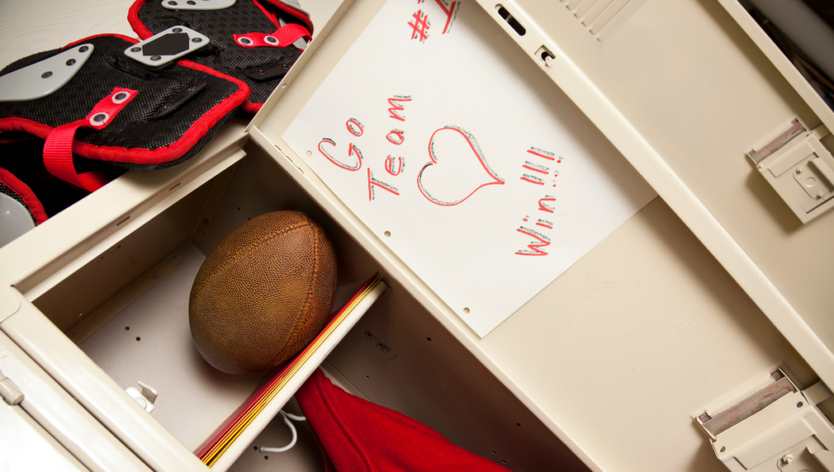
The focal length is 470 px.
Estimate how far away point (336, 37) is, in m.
0.480
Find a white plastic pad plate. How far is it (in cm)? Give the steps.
Position in the image: (167, 45)
Edge pixels: (125, 55), (208, 37)
Size in pixels = sqrt((208 - 125)**2 + (55 - 37)**2) = 85 px
Real size ~ 9.5 cm
Depth = focal length * real size / size in pixels = 470 * 9.5 / 85 = 52.5 cm
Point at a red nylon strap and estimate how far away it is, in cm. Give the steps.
Position in the image: (68, 137)
Edge pixels: (57, 177), (120, 89)
Size in pixels = sqrt((120 - 57)**2 + (177 - 89)**2) = 108 px
Real size ~ 10.5 cm
Depth = focal length * real size / size in pixels = 470 * 10.5 / 108 = 45.7 cm
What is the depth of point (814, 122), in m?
0.390
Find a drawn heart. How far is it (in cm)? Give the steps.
Position in the image: (454, 168)
Edge pixels: (444, 205), (464, 130)
Size in pixels = sqrt((464 - 444)**2 + (205 - 130)**2) = 78 px
Real size ~ 7.9 cm
Depth = focal length * real size / size in pixels = 470 * 7.9 / 78 = 47.6 cm
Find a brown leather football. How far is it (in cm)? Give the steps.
Position in the image: (264, 293)
Edge pixels: (212, 364), (315, 221)
Size in pixels = sqrt((315 - 212)**2 + (364 - 221)**2) = 176 px
Real size ~ 19.7 cm
Depth = focal length * real size / size in pixels = 470 * 19.7 / 176 = 52.6 cm
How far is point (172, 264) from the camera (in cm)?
70.0
